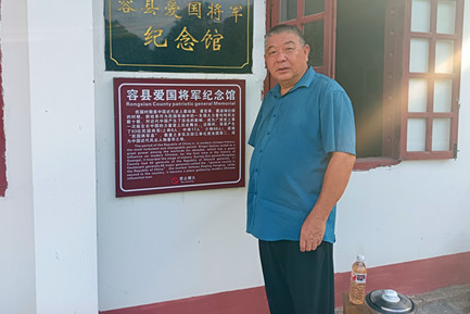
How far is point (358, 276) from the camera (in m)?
1.714
